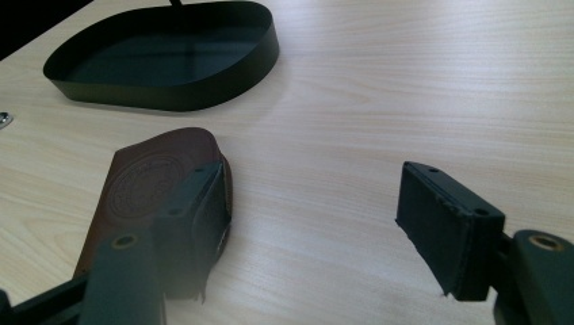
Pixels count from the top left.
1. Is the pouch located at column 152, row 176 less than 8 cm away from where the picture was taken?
No.
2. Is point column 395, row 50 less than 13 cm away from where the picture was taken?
No.
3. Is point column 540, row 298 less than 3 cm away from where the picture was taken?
No.
